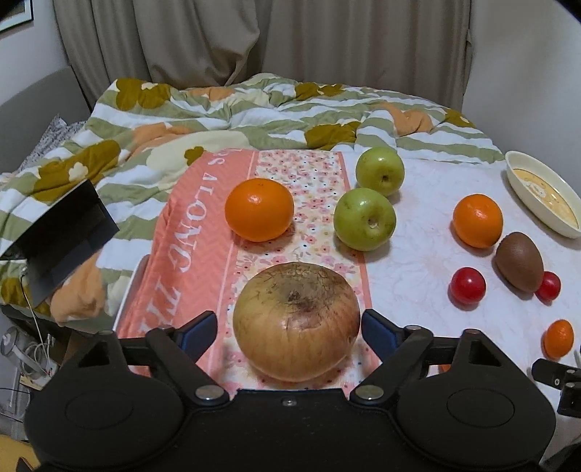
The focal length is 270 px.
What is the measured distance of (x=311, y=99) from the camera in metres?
0.970

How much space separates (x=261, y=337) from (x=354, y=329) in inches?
1.92

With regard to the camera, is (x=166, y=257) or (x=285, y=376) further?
(x=166, y=257)

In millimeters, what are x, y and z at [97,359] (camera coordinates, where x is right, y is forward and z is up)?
(-71, 76, -39)

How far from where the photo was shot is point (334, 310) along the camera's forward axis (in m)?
0.132

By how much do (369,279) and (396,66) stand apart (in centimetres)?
147.2

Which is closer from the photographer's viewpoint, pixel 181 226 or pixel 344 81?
pixel 181 226

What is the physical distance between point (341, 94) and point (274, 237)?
1.045m

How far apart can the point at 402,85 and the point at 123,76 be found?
154.1cm

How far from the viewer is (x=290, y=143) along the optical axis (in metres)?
0.708

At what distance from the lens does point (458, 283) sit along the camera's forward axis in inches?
7.42

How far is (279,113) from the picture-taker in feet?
2.624

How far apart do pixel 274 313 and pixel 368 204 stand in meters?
0.122

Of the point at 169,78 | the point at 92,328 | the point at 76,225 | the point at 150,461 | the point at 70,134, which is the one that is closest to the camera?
the point at 150,461

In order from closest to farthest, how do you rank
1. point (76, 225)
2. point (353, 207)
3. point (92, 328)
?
point (353, 207) → point (92, 328) → point (76, 225)

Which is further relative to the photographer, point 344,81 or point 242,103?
point 344,81

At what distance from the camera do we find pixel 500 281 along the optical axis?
0.208m

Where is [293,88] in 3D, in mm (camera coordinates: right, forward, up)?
(18, 1003, 699)

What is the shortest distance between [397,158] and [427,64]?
1424 mm

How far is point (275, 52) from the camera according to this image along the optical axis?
42.95 inches

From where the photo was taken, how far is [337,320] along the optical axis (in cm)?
13.1

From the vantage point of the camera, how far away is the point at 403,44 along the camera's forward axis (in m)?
1.017

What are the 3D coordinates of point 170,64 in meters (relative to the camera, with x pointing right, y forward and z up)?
(-0.583, 0.995, 0.922)
